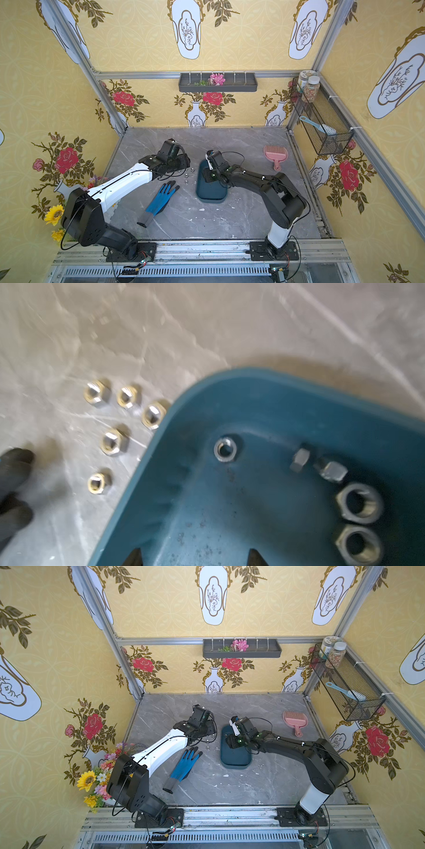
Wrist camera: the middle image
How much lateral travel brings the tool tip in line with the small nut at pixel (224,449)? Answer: Estimate: 0.028m to the right.
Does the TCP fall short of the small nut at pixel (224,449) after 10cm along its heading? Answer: nope
